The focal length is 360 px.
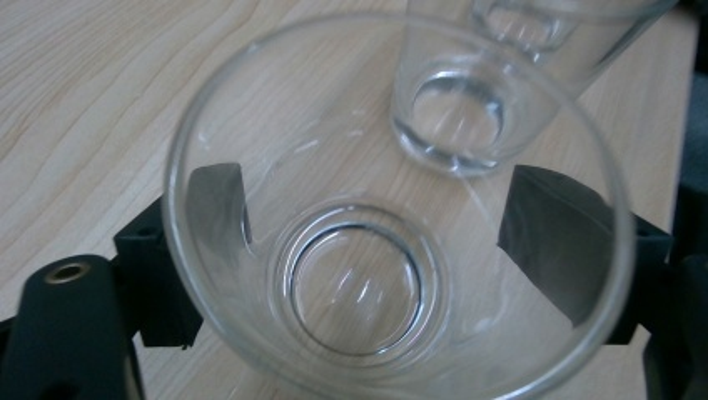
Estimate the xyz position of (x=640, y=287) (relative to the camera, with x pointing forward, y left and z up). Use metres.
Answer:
(0.072, -0.057, -0.017)

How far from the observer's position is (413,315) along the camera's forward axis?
12.5 centimetres

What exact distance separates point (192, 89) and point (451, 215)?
132 millimetres

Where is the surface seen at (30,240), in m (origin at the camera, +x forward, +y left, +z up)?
(0.130, 0.117, -0.015)

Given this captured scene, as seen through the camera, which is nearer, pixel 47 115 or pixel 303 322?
pixel 303 322

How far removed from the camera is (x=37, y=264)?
127 millimetres

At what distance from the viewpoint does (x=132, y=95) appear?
165 millimetres

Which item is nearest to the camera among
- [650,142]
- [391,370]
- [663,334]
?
[663,334]

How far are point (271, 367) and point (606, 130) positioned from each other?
195mm

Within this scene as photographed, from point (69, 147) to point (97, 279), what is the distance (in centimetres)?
11.7

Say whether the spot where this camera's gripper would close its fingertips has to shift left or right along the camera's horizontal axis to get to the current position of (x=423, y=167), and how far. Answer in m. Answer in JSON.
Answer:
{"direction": "right", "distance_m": 0.027}

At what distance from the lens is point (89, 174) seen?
14.5cm

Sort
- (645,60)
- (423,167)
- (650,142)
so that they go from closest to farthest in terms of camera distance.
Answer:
(423,167), (650,142), (645,60)

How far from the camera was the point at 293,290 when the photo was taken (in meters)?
0.12

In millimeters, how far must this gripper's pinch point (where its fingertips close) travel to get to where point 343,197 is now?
45

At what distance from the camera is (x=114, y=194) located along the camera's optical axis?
14.2 cm

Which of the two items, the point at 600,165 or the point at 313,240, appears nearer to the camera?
the point at 313,240

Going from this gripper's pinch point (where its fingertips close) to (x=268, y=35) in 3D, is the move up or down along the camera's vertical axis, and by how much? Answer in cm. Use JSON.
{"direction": "up", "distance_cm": 8.2}

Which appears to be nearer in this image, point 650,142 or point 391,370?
point 391,370

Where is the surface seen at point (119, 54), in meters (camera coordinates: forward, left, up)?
(0.176, 0.115, 0.072)

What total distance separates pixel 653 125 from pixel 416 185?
0.457ft

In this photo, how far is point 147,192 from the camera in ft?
0.47

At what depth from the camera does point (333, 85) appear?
0.603 ft

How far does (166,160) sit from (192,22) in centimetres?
8.9

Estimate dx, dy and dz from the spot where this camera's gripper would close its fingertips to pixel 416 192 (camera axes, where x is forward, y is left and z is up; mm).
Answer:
(50, -22, -1)

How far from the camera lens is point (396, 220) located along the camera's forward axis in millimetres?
147

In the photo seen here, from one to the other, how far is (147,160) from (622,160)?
22.0cm
